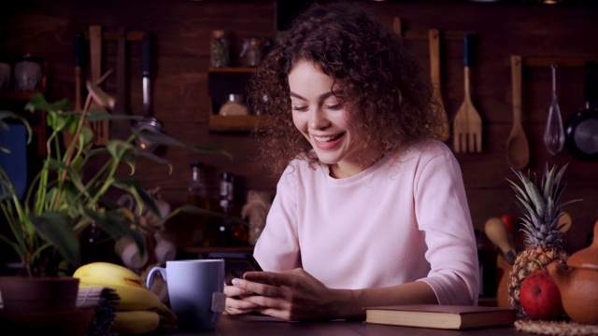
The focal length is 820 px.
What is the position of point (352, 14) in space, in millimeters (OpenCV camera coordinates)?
(121, -345, 1835)

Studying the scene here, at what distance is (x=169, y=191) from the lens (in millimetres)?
3268

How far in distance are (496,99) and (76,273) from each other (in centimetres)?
256

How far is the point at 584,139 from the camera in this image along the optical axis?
3.36 meters

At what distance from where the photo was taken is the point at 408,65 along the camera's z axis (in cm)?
188

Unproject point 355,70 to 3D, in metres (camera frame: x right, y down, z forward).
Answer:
(0.12, -0.21, 1.74)

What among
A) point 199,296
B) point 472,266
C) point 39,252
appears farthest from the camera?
point 472,266

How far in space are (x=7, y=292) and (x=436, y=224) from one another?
0.97 m

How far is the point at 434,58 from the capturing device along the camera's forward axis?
3354 millimetres

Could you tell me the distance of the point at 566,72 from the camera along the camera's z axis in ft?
11.3

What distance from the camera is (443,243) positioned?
161cm

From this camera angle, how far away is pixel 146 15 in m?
3.29

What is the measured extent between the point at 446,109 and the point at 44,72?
1586 millimetres

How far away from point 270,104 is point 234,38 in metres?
1.35

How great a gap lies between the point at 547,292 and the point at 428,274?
1.41 feet

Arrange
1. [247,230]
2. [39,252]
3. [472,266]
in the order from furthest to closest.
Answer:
[247,230] → [472,266] → [39,252]

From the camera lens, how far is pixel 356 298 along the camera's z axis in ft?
4.66

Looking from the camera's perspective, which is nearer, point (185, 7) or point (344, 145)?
point (344, 145)

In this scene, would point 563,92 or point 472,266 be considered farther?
point 563,92

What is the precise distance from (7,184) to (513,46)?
2.81 meters

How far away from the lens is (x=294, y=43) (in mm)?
1817

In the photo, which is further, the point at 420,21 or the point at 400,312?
the point at 420,21

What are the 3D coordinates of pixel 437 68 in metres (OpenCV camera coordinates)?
(0.57, -0.41, 3.35)
